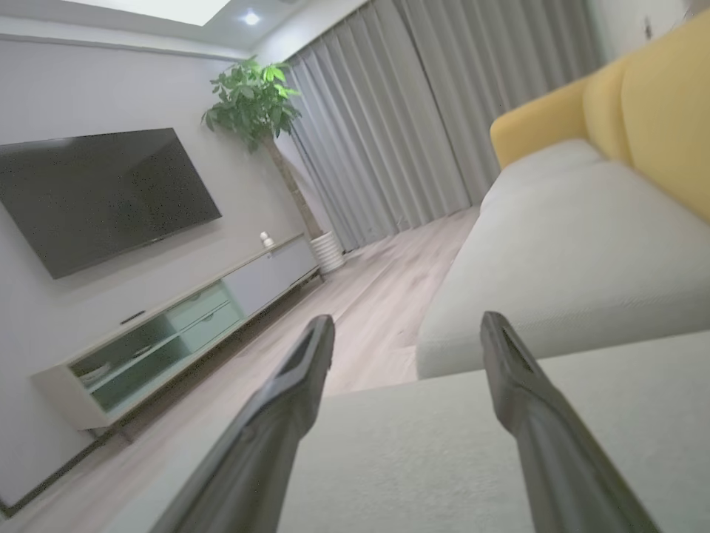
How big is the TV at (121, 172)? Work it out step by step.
Real size ~ 119.8 cm
Edge pixels: (10, 215), (184, 149)
Size in the image = sqrt((184 - 10)**2 + (215 - 149)**2) = 186 px
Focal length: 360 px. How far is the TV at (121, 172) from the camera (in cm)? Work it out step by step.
Distance from the camera = focal length * real size / size in the image = 360 * 119.8 / 186 = 231.9 cm
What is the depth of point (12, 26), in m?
1.95
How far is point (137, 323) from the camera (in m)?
1.94
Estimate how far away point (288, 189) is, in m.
3.72
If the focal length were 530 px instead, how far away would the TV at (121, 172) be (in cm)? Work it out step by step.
Distance from the camera = focal length * real size / size in the image = 530 * 119.8 / 186 = 341.4 cm
